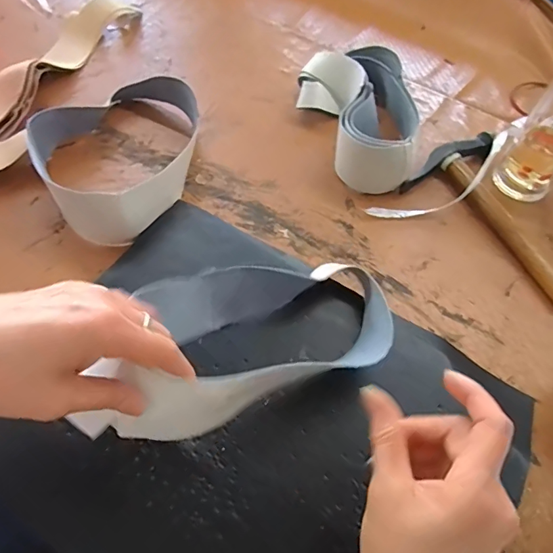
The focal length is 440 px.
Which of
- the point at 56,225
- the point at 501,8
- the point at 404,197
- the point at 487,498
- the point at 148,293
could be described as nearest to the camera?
the point at 487,498

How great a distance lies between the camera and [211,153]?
0.558m

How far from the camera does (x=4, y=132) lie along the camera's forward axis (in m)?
0.531

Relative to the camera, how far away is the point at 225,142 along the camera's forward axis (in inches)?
22.32

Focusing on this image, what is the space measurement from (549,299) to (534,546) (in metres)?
0.243

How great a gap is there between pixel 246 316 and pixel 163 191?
16.7 cm

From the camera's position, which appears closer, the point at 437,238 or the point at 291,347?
the point at 291,347

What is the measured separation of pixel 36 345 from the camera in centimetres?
22.3

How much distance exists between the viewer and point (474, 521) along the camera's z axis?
0.223 metres

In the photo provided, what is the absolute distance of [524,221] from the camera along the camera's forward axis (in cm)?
53.5

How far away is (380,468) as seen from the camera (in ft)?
0.849

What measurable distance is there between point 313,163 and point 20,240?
0.351 meters

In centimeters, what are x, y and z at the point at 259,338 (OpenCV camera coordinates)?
(-1.6, 5.9, 42.1)

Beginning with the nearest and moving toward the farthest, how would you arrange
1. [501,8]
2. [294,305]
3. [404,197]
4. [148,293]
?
[148,293] < [294,305] < [404,197] < [501,8]

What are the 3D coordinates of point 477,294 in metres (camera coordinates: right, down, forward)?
(0.216, 0.019, 0.479)

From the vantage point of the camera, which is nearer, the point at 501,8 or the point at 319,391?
the point at 319,391

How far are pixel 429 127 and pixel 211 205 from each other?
32.7cm

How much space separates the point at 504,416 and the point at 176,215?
36.0 cm

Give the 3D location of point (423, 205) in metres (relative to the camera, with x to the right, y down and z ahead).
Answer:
(0.176, -0.086, 0.534)

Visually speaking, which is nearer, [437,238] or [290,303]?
[290,303]

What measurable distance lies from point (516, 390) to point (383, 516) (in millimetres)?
249

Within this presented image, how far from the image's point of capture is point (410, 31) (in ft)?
2.560

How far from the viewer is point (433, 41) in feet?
2.550
